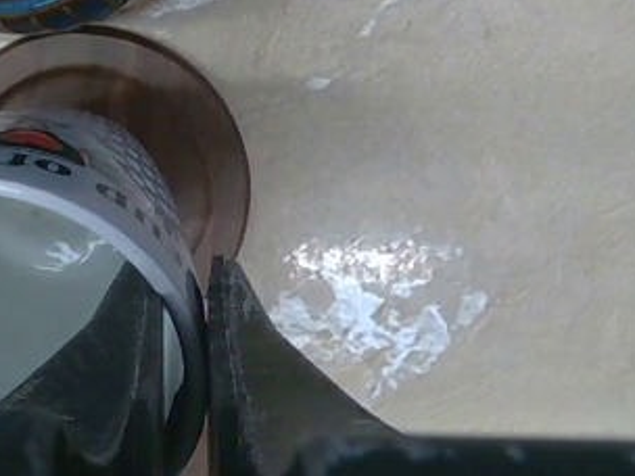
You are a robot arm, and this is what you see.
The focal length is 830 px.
1. Tell me if point (456,337) is beyond 0.58 m from the camera.
No.
2. distance camera point (425,310)
I need it in metres.
0.248 m.
3. Estimate the camera's range to point (205,332). I need it in metres.
0.126 m.
4. i need the depth for point (149,84)
I need it in metres.
0.213 m.
5. Could you tell me how far apart point (425,310) and point (149,84) really are, in metres?
0.103 m.
